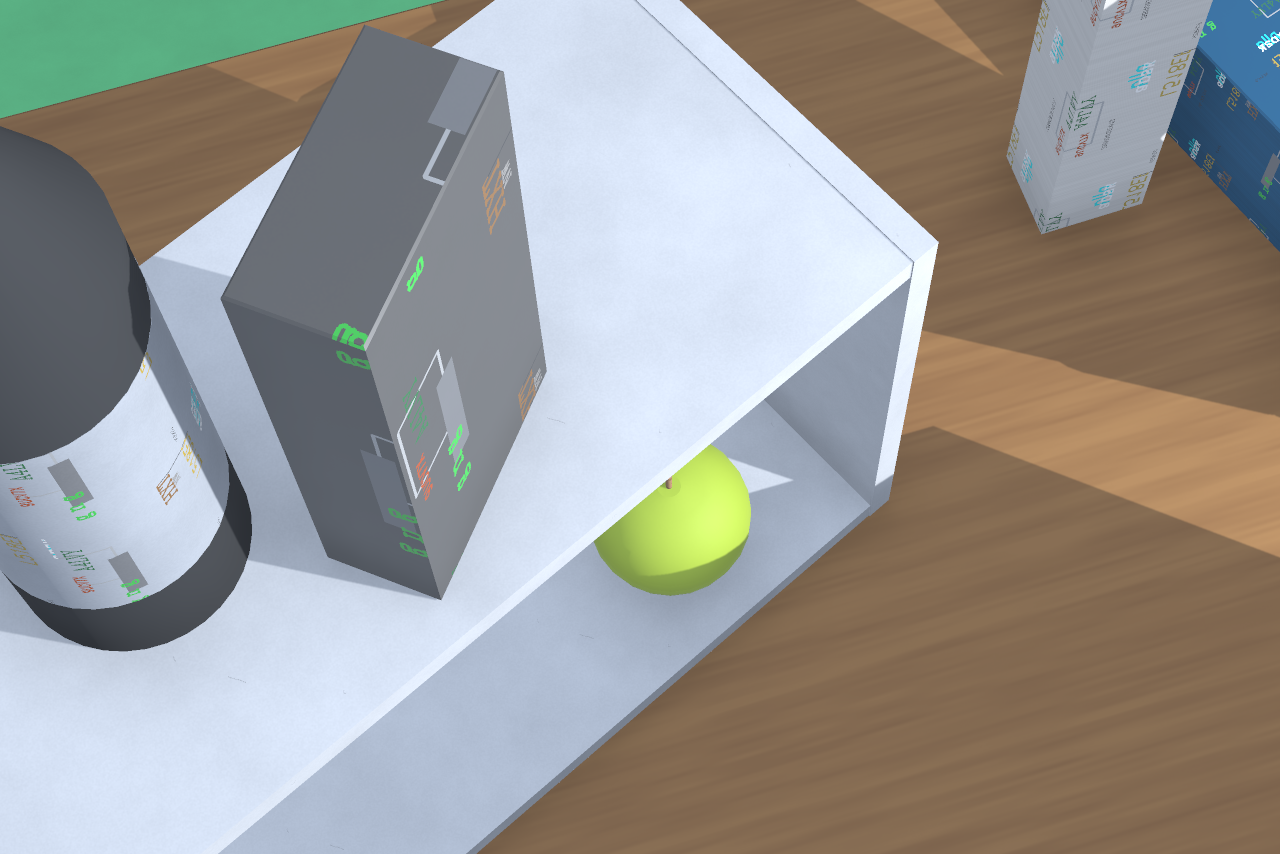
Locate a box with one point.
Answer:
[396, 308]

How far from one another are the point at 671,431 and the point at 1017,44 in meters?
0.401

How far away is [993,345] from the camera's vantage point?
3.354 feet

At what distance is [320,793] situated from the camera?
93.9cm

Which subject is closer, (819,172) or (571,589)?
(819,172)

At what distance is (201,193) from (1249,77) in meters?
0.457

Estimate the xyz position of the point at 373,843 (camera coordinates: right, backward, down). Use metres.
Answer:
(-0.104, -0.931, 0.163)

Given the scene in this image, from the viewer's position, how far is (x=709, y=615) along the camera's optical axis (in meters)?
0.965

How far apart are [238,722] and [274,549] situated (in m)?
0.057

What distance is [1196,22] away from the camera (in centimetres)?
91.3

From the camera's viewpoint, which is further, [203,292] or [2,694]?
[203,292]

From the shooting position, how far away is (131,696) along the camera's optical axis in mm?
729

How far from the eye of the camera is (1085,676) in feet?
3.157

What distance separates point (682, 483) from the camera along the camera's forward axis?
924mm

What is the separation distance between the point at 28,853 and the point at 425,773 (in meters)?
0.251

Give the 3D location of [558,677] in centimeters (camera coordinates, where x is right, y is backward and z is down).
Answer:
(-3.3, -95.6, 10.1)

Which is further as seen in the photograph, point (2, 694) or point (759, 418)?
point (759, 418)

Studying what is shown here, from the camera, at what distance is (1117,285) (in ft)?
3.386
